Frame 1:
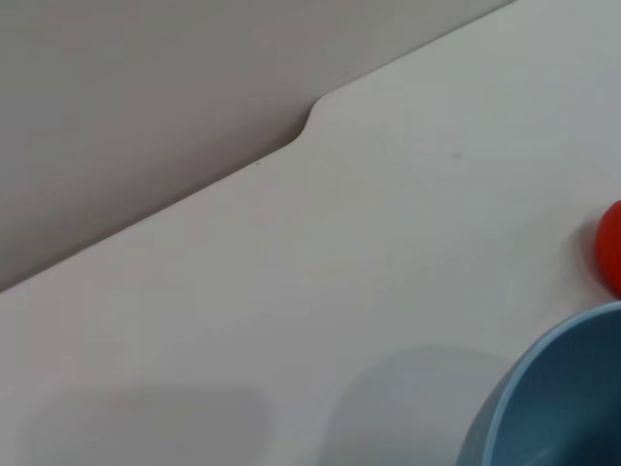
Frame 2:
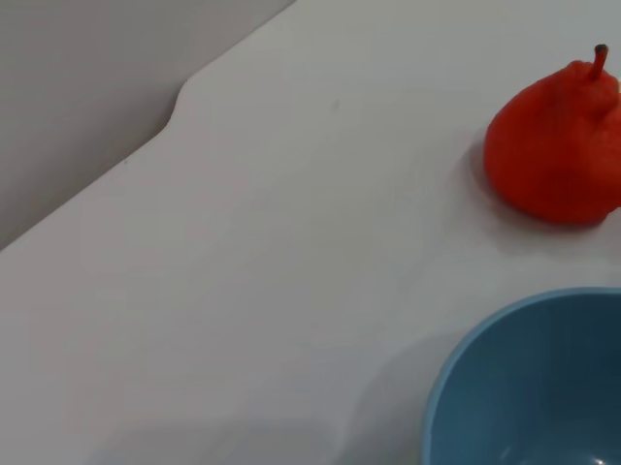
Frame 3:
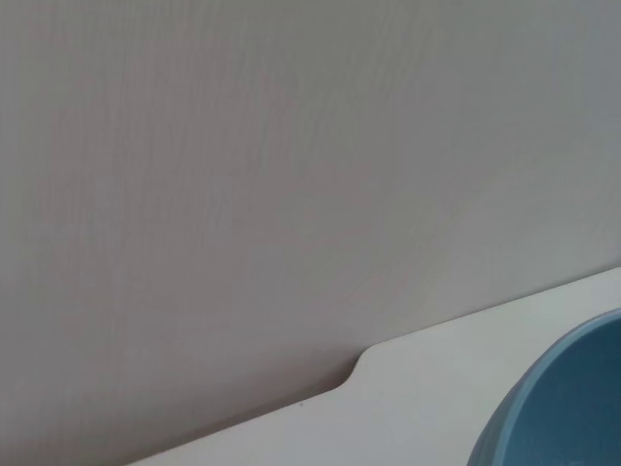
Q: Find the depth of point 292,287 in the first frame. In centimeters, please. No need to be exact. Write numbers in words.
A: Thirty-three centimetres
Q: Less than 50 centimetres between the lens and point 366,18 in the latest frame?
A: Yes
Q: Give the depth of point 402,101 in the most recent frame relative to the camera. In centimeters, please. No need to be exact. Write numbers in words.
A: Thirty-five centimetres
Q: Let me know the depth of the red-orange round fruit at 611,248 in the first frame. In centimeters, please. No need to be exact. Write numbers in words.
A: Thirty-five centimetres
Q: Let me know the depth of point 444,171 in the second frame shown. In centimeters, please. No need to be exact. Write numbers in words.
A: Thirty-six centimetres
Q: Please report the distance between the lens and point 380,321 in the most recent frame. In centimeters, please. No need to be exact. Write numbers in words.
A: Forty-seven centimetres
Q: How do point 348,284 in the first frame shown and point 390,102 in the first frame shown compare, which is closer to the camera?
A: Point 348,284 in the first frame shown
